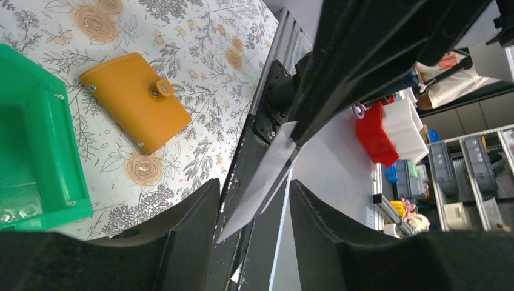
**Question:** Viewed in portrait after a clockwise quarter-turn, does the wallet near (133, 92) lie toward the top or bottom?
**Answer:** Top.

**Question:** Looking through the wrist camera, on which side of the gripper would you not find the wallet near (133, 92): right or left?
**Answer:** Right.

